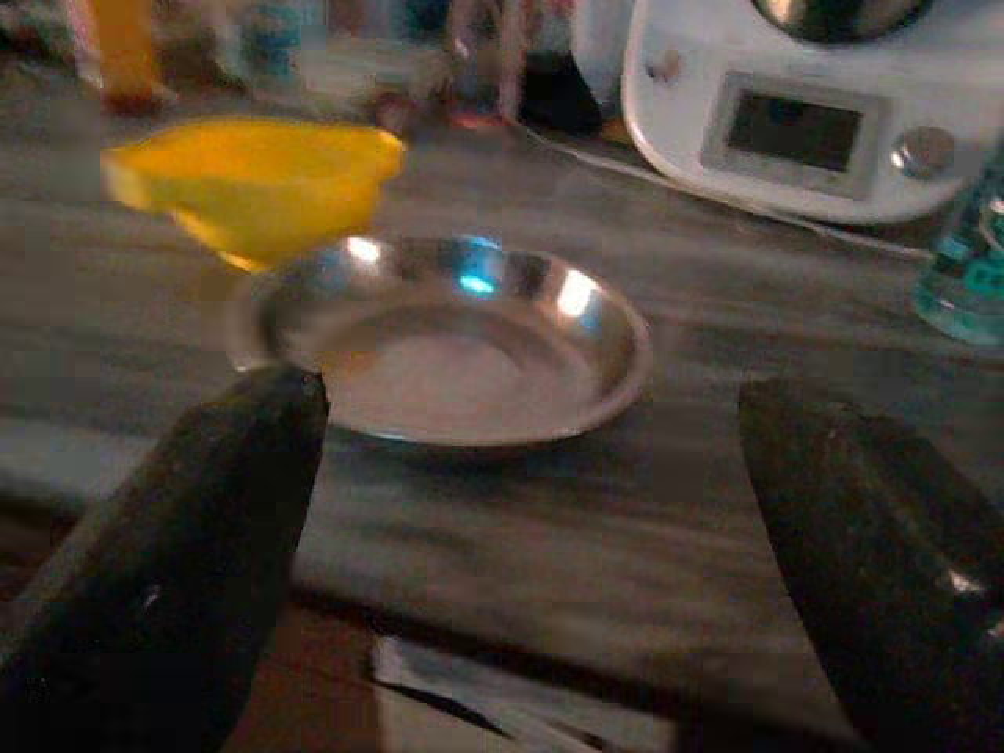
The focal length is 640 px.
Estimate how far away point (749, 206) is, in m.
0.486
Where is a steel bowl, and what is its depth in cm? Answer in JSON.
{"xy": [451, 344], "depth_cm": 27.7}
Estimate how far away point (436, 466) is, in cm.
21.5
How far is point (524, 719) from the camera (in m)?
0.603
